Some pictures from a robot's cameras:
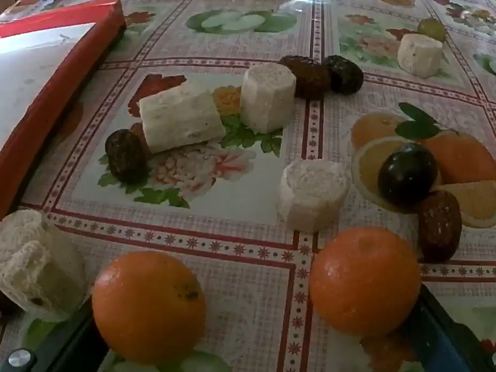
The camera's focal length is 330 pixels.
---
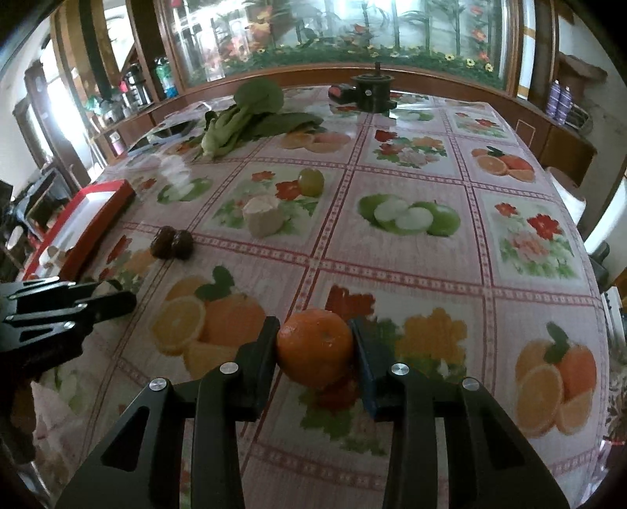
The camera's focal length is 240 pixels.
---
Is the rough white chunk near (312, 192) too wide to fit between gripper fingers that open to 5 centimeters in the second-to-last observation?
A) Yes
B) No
B
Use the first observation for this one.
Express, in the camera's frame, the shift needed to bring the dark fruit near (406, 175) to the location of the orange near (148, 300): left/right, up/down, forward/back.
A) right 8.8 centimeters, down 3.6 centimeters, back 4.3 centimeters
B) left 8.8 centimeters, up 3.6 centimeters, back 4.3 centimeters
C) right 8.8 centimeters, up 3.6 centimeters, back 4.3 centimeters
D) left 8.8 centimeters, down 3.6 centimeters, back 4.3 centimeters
D
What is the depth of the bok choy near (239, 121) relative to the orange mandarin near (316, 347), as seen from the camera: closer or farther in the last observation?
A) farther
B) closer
A
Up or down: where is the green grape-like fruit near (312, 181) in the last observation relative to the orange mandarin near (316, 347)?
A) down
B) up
B
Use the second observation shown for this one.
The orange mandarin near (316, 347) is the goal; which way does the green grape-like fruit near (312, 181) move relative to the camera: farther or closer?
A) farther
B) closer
B
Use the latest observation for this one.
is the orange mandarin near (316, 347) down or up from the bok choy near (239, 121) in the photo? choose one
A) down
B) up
A
